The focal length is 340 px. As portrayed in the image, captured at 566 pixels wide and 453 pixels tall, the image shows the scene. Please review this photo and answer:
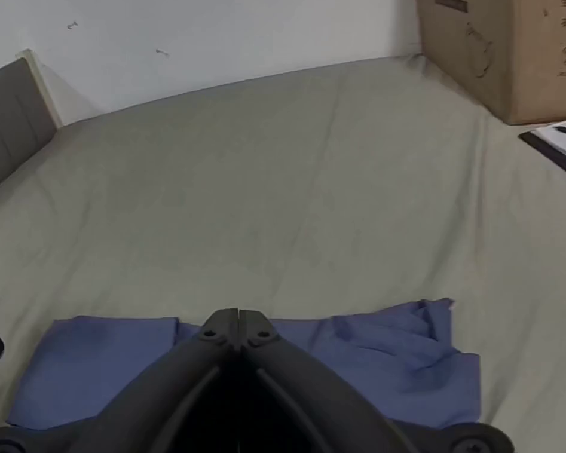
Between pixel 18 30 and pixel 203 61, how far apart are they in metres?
0.85

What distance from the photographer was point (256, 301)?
393 mm

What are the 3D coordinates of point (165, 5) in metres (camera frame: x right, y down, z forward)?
(-0.391, -0.755, 0.945)

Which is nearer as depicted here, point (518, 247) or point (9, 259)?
point (518, 247)

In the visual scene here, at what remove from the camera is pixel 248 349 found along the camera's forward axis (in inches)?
3.30

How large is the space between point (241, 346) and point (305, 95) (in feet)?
2.85

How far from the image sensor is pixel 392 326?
12.90 inches

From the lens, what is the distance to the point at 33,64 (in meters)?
1.04

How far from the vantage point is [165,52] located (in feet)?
3.48

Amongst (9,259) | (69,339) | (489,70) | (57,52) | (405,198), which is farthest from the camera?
(57,52)

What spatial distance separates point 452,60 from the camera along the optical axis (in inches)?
31.18

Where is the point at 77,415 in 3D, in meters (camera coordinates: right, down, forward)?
(-0.202, 0.209, 0.282)

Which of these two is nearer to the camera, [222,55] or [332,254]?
[332,254]

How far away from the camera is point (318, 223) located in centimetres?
47.6

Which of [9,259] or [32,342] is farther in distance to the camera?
[9,259]

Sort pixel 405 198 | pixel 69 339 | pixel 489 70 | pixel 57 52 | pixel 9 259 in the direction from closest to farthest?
1. pixel 69 339
2. pixel 405 198
3. pixel 9 259
4. pixel 489 70
5. pixel 57 52

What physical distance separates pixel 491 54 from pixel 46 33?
59.38 inches

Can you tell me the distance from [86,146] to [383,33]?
1.06 m

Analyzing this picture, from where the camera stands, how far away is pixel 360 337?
1.097 ft

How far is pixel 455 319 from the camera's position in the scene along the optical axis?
1.074 ft

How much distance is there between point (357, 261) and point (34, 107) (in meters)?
1.36

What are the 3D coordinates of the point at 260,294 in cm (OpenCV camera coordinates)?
(-2.5, 8.1, 40.0)

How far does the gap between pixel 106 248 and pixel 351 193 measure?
402 mm
